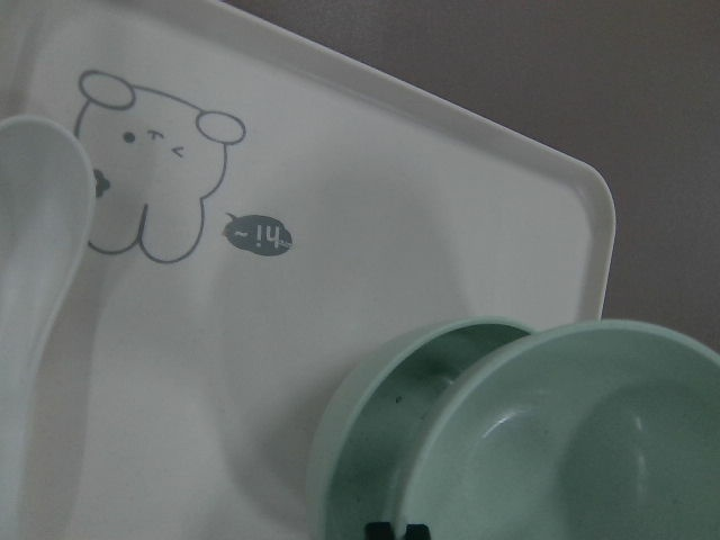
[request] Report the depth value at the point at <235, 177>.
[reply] ~21.0 centimetres
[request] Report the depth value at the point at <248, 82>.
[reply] ~21.0 centimetres
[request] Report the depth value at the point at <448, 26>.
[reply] ~25.7 centimetres
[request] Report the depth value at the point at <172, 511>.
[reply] ~20.5 centimetres
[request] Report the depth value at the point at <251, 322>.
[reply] ~21.6 centimetres
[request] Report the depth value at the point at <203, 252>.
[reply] ~20.6 centimetres
